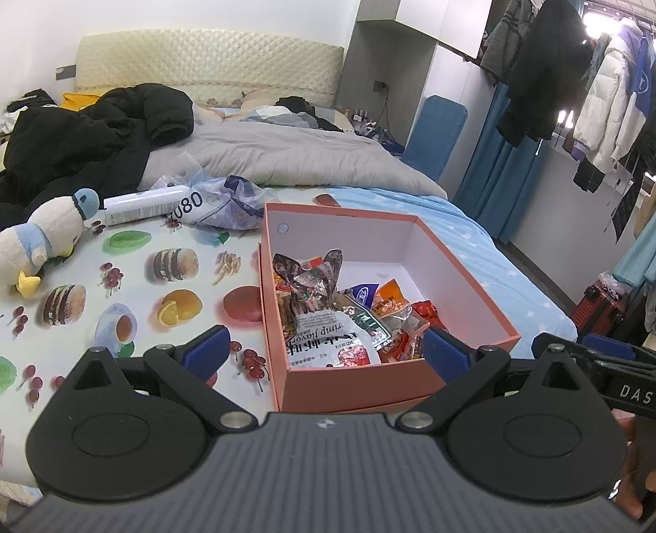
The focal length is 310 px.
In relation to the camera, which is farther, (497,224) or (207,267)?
(497,224)

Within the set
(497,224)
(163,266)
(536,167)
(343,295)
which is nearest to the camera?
(343,295)

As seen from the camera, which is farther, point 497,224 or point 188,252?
point 497,224

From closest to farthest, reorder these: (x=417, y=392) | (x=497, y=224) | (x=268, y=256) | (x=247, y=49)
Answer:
1. (x=417, y=392)
2. (x=268, y=256)
3. (x=247, y=49)
4. (x=497, y=224)

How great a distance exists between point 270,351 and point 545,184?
90.58 inches

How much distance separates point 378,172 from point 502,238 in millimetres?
1704

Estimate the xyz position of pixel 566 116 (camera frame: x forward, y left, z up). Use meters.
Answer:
(1.120, -1.269, 0.745)

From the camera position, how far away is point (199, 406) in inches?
2.44

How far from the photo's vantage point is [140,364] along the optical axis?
0.261 ft

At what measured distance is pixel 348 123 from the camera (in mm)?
1684

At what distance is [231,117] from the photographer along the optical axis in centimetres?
136.1

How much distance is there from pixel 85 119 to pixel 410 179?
3.278 feet

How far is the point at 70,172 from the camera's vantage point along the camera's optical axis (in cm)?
51.3

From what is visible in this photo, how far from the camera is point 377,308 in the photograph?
445mm

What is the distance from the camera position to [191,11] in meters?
1.291

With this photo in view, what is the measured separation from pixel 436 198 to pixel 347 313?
29.49 inches

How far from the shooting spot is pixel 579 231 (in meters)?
1.584

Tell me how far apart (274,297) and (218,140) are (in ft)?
2.273

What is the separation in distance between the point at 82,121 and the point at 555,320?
1.280m

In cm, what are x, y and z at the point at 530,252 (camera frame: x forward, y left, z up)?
(200.1, -157.5, 3.7)

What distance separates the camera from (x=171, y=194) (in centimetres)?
58.6

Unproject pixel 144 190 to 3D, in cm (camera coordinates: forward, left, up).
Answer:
(64.7, 45.2, 16.6)
